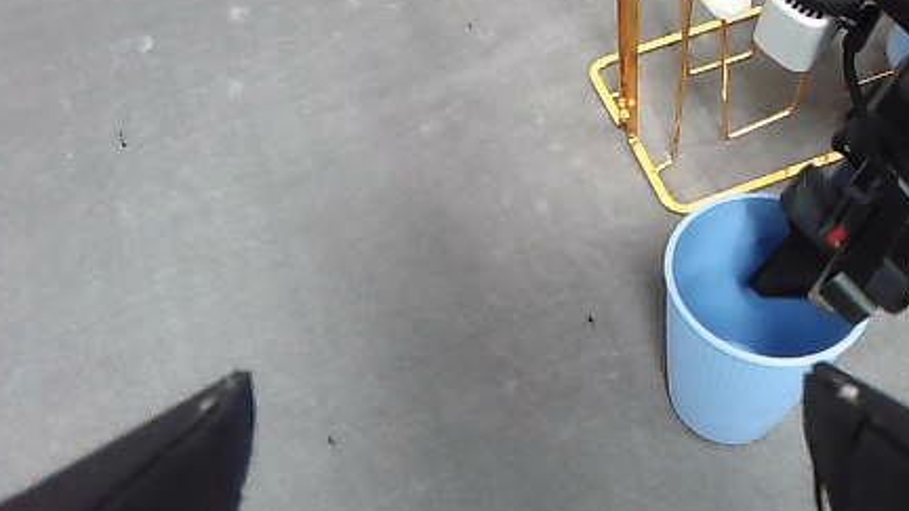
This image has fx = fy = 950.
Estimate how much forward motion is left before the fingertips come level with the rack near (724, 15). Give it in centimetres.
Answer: 32.8
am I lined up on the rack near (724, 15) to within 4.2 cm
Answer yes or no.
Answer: no
